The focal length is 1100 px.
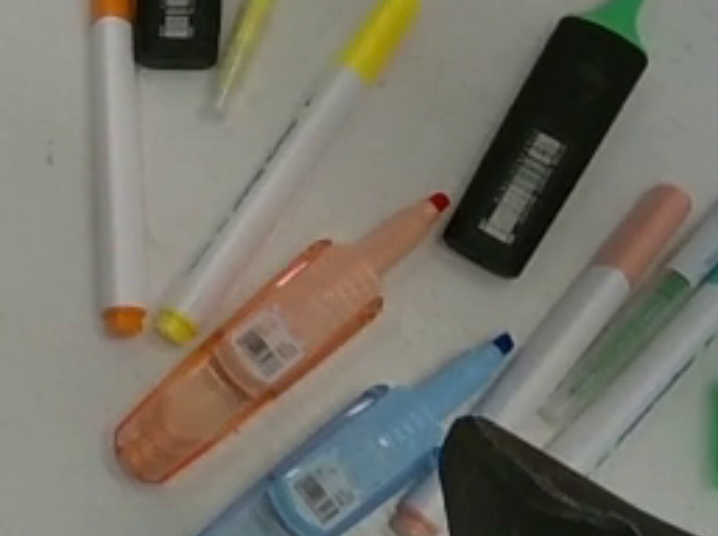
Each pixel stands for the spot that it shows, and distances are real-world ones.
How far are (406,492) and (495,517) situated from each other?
0.572 ft

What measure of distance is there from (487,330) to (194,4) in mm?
125

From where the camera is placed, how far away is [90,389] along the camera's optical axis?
0.986 feet

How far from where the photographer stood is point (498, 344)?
1.019ft

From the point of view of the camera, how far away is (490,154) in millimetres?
318

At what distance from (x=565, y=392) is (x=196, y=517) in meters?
0.107

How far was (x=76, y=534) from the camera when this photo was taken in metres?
0.291

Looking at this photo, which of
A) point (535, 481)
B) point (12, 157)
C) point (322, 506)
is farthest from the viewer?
point (12, 157)

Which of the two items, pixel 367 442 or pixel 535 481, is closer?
pixel 535 481

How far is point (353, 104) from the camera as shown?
1.057 feet

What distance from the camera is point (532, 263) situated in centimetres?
32.2

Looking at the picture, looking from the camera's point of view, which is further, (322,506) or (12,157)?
(12,157)

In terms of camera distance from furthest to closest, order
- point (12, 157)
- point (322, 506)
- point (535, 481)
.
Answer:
point (12, 157) → point (322, 506) → point (535, 481)

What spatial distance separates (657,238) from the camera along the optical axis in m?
0.319

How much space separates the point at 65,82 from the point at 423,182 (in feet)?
0.358

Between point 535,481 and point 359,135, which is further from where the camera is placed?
point 359,135

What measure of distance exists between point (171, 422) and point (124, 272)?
0.045 metres

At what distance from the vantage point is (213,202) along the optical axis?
316 mm

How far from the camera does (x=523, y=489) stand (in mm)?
121

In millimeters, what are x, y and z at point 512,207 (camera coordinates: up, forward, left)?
(16, 312, -41)

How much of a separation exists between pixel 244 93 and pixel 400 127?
0.047 metres

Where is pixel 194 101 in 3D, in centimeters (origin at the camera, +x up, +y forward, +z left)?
(4.9, 32.2, 4.9)

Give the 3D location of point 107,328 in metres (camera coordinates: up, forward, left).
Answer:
(-0.017, 0.303, 0.071)
